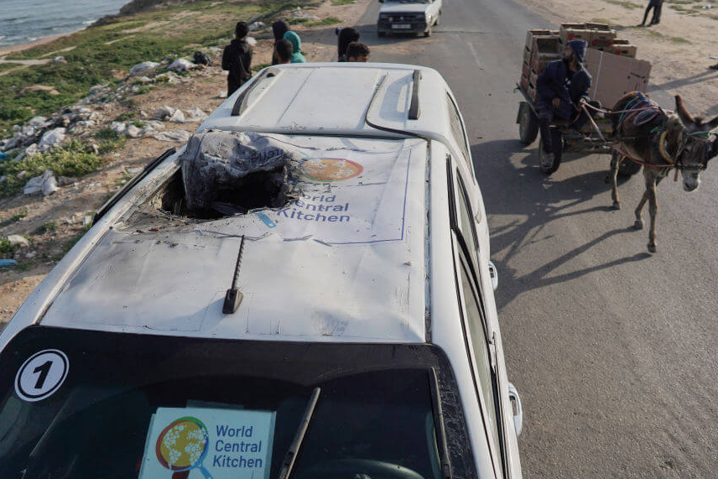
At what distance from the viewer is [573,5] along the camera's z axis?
22816 mm

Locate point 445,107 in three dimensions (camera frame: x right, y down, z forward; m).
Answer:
(0.67, -1.01, 3.69)

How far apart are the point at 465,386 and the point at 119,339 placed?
1.31 m

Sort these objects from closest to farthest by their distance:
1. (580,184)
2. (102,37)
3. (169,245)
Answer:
(169,245)
(580,184)
(102,37)

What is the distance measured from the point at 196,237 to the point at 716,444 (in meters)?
3.83

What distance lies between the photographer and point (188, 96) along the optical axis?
10.7 meters

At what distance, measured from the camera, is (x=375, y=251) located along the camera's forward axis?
219cm

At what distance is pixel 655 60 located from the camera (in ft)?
45.2

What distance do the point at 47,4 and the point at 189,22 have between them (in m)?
38.7

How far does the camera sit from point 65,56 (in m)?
22.3

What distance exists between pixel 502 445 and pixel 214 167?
2229 mm

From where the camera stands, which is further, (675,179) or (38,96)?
(38,96)

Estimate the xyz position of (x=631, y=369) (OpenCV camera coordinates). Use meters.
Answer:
(2.29, 1.09, 4.13)

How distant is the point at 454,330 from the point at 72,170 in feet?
23.4

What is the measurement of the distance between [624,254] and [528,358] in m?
2.29

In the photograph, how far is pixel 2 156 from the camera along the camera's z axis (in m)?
9.60

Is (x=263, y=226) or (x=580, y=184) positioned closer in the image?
(x=263, y=226)

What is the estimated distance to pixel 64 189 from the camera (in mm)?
6836

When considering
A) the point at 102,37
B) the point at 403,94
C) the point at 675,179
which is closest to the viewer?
the point at 403,94

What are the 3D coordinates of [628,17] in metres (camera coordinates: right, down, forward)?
(11.39, -9.39, 20.25)

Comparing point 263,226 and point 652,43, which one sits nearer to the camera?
point 263,226

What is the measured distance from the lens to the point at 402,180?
104 inches

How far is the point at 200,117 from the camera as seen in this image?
9.40 metres
